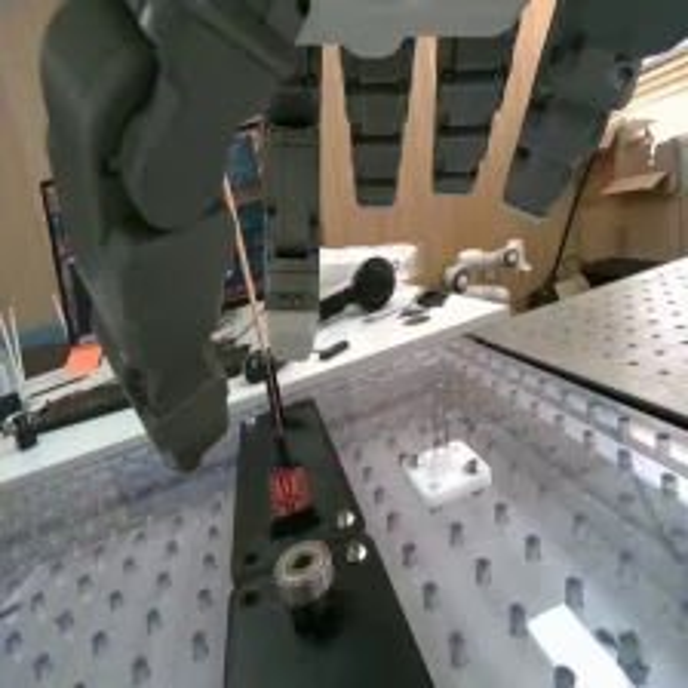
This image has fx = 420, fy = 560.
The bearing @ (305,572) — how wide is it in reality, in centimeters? 2.3
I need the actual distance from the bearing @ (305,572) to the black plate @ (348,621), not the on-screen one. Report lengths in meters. 0.021
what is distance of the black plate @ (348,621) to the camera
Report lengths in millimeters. 160
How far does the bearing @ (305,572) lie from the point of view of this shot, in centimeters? 16.3
